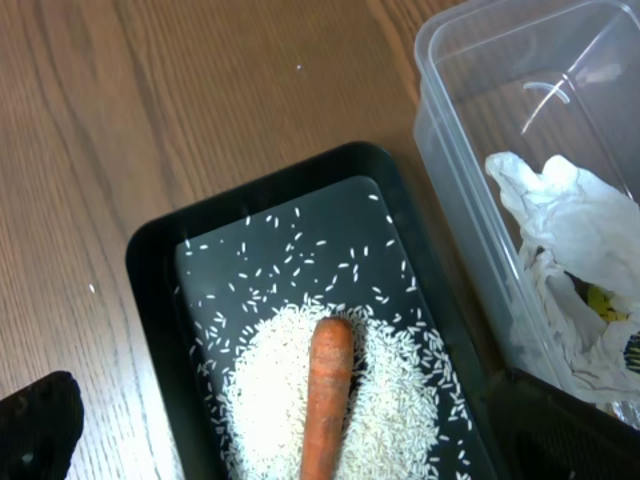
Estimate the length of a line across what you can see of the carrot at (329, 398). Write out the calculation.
True size ~ 2.4 cm
Opposite edges: (308, 397), (346, 400)
Size in the image = sqrt((346 - 308)**2 + (400 - 397)**2) = 38 px
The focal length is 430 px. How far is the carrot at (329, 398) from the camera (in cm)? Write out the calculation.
Distance from the camera = focal length * true size / size in the image = 430 * 2.4 / 38 = 27.2 cm
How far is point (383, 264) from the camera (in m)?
0.297
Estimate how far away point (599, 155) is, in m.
0.287
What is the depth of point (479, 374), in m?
0.267
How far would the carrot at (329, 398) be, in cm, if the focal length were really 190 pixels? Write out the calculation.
Distance from the camera = focal length * true size / size in the image = 190 * 2.4 / 38 = 12.0 cm
